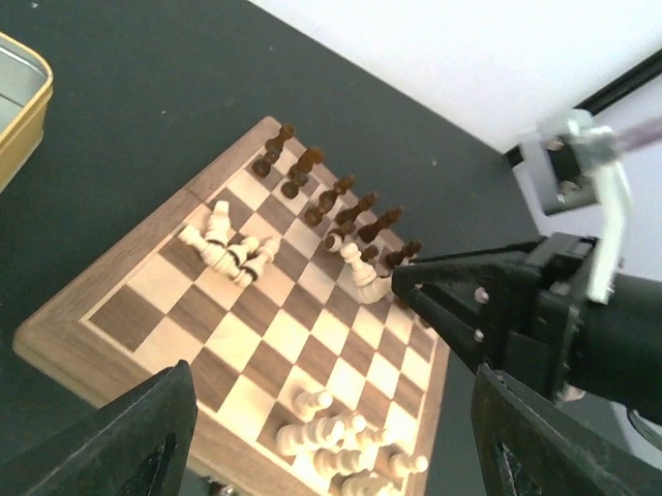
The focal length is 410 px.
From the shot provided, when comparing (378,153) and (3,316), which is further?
(378,153)

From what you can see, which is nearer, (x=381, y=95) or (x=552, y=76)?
(x=381, y=95)

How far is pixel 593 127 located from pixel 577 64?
28.73 inches

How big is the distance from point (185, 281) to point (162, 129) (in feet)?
0.501

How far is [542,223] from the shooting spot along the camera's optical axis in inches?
33.70

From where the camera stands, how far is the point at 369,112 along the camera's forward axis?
23.15 inches

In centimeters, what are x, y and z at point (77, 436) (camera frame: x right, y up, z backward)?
(-3.8, -2.8, -6.0)

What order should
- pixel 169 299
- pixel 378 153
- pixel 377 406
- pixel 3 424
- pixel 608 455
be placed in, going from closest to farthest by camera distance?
pixel 608 455 < pixel 3 424 < pixel 169 299 < pixel 377 406 < pixel 378 153

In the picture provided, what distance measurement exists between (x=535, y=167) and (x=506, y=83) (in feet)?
2.259

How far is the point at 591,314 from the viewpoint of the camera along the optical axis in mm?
167

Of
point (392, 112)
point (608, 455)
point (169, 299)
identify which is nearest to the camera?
point (608, 455)

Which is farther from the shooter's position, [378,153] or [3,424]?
[378,153]

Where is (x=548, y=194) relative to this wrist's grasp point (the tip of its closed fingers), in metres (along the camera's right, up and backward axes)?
(0.088, 0.056, -0.070)

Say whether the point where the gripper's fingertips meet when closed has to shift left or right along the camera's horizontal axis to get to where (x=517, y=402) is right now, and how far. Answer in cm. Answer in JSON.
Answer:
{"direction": "right", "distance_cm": 3.3}

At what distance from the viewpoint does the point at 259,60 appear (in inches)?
18.77

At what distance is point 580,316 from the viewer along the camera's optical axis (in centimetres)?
16.7

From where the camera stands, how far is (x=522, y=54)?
697 millimetres

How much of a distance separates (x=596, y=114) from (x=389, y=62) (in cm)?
46.2

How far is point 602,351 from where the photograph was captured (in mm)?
162

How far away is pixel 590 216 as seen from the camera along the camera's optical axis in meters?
0.784

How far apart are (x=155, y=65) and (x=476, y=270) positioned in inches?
13.58

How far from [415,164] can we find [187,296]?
1.407 feet

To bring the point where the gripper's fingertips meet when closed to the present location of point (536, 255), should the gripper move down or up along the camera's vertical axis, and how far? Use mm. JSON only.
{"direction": "up", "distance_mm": 31}

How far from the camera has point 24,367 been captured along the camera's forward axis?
0.217 metres

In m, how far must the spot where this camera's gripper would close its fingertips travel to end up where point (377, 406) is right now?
0.246

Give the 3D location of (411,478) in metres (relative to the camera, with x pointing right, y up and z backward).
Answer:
(0.060, -0.176, -0.310)

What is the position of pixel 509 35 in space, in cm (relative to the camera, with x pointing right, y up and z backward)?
(29.0, 35.4, -66.0)
